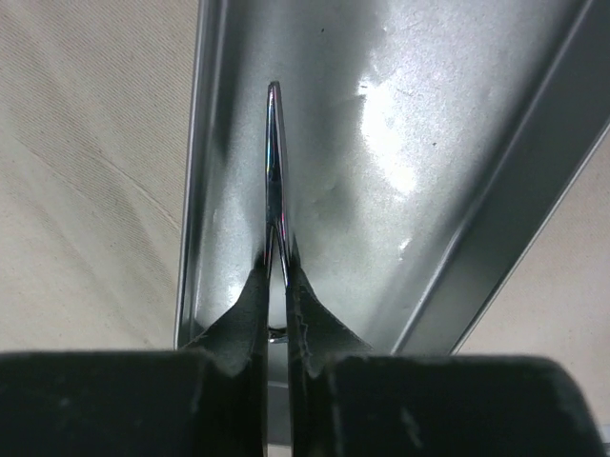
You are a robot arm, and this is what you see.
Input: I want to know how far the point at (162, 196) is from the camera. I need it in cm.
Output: 12.9 cm.
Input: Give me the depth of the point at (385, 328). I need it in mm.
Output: 167 mm.
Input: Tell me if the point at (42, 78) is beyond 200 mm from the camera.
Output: No.
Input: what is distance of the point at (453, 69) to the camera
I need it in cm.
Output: 10.9 cm.
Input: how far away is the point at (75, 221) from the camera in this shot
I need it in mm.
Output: 133 mm.
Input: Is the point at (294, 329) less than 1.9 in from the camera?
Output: No.
